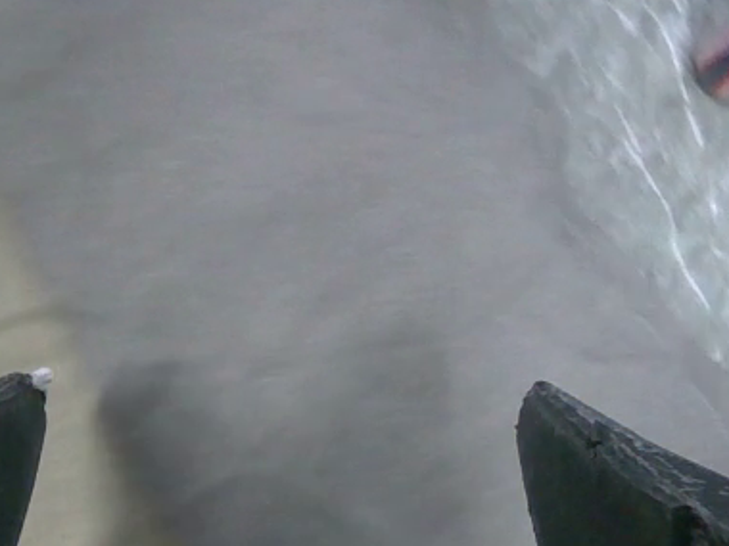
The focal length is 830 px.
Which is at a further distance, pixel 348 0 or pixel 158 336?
pixel 348 0

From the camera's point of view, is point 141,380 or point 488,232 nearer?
point 141,380

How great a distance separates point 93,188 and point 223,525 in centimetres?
7.9

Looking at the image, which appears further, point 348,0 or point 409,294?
point 348,0

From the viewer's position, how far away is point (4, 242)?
182 millimetres

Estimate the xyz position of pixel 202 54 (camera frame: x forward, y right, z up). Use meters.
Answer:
(0.203, -0.040, 0.054)

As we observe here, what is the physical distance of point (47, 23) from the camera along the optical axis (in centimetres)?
19.8

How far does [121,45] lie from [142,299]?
68 millimetres

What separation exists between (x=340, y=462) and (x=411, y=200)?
0.064 meters

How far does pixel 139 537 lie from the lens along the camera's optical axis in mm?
174

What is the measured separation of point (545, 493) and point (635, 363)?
0.367 feet

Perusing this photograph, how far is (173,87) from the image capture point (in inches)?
7.82

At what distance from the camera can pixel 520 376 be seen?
0.202 meters

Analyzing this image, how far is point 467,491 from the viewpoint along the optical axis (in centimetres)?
18.6

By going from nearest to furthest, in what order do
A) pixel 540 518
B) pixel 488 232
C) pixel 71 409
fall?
1. pixel 540 518
2. pixel 71 409
3. pixel 488 232

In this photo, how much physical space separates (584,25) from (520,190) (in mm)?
345

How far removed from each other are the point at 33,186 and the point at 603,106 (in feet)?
1.322

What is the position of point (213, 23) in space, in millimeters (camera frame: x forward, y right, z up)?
(207, -38, 62)

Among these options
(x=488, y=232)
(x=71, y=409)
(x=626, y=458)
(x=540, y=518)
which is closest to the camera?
(x=626, y=458)

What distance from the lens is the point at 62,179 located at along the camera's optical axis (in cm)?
18.7

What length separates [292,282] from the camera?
18.4cm

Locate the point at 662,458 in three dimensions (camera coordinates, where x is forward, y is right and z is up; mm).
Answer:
(105, 37, -23)

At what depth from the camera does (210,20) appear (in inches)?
8.17
